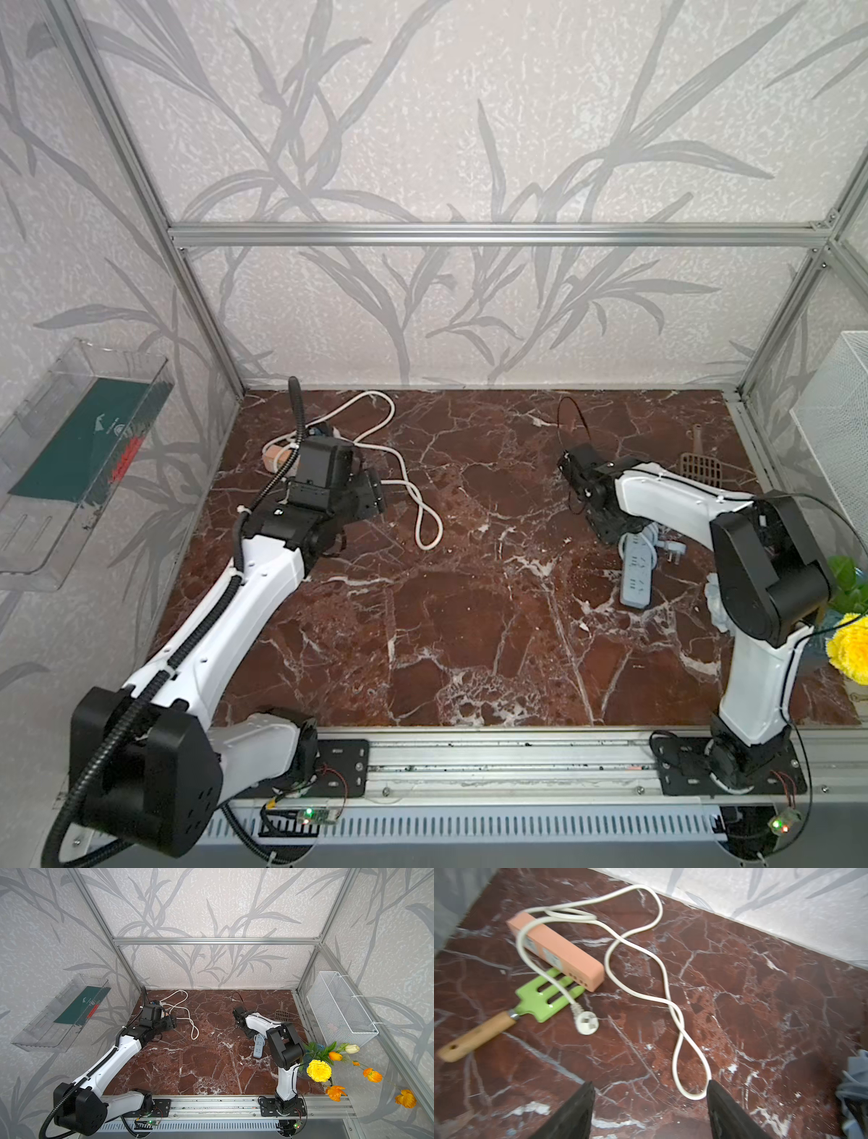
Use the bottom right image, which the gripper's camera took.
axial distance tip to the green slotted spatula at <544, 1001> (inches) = 6.5
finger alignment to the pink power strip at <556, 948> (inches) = left: 5.8 and up: 2.1
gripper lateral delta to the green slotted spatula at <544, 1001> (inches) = left: 7.0
